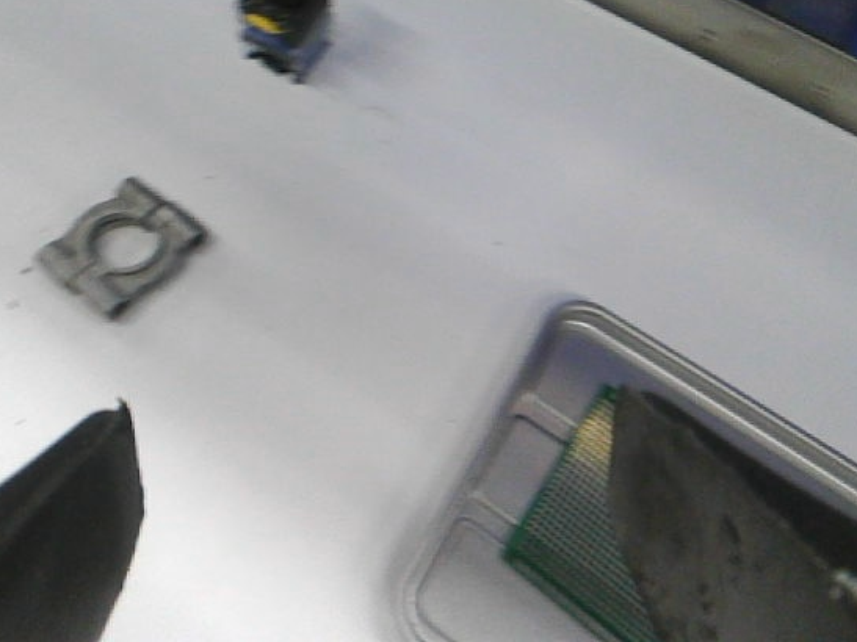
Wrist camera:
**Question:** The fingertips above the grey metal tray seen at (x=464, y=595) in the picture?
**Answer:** Yes.

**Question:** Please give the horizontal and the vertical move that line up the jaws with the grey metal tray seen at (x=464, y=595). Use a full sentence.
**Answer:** In the plane perpendicular to the gripper's axis, the tool must move to align with the grey metal tray seen at (x=464, y=595) by 3.2 cm right and 13.3 cm down.

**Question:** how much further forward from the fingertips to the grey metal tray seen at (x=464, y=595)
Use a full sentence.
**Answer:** To be level with the grey metal tray seen at (x=464, y=595), the gripper must still advance 10.9 cm.

